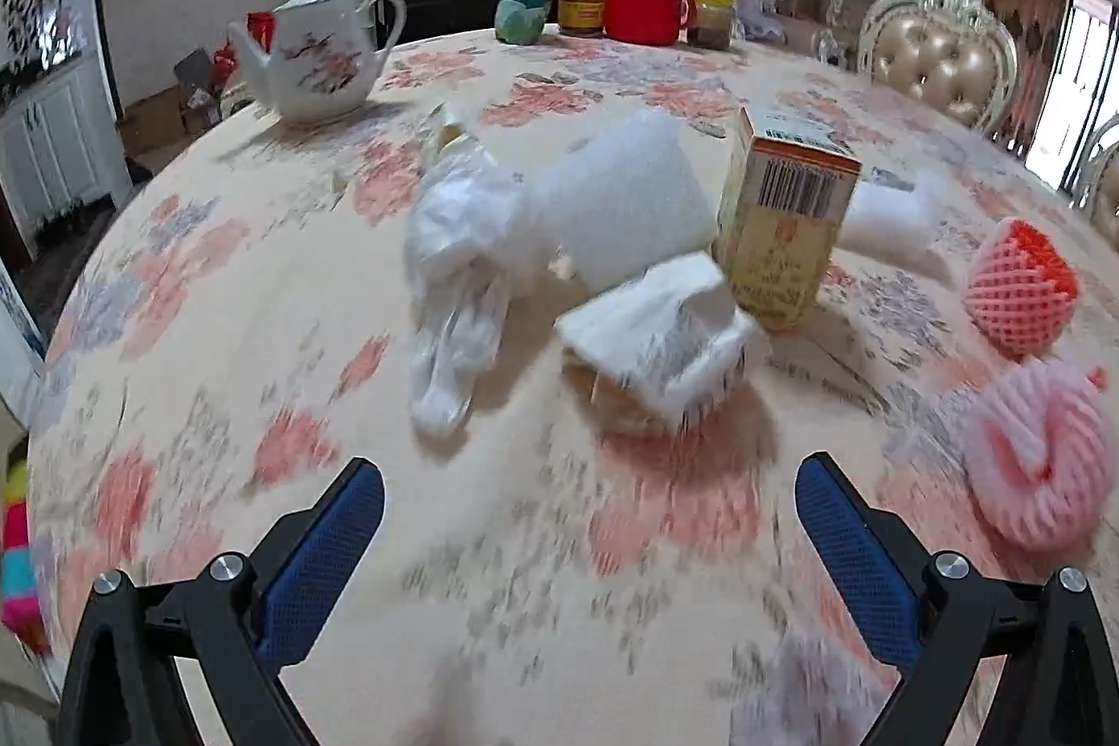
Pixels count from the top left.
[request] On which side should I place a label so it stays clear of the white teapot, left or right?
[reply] right
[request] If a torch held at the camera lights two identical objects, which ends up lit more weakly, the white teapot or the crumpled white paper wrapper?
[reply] the white teapot
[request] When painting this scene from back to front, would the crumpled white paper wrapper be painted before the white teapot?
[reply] no
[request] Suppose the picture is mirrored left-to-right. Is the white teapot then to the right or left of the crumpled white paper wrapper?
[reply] right
